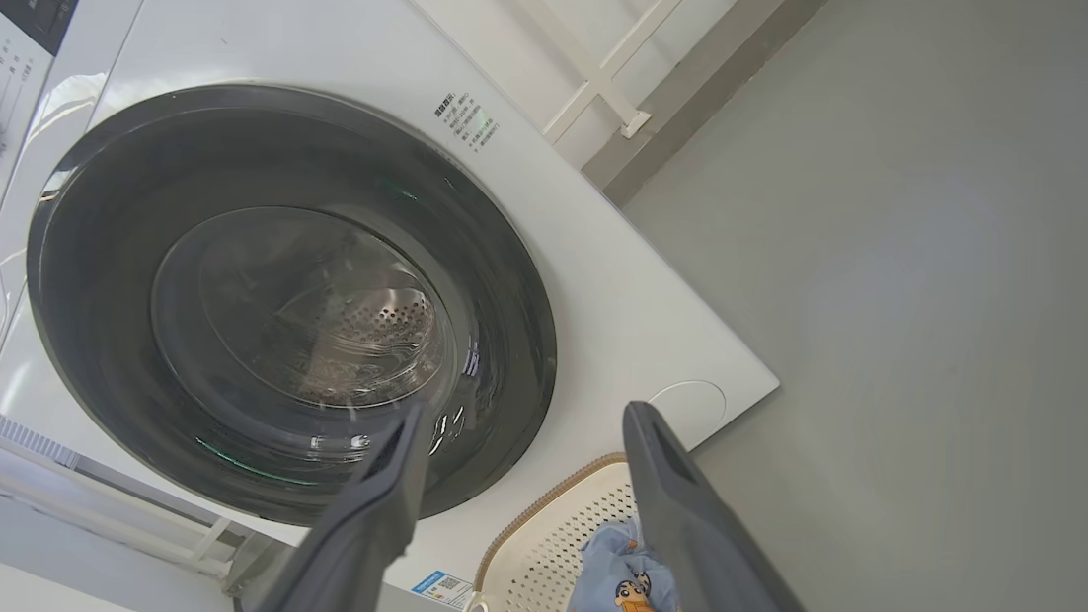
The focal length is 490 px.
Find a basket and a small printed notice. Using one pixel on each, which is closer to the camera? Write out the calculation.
Basket: at (532, 563), depth ≈ 61.7 cm
Small printed notice: at (470, 123), depth ≈ 37.7 cm
Depths: 37.7 < 61.7
Closer: small printed notice
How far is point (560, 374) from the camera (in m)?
0.516
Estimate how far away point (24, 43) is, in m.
0.338
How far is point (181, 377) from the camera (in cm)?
49.2
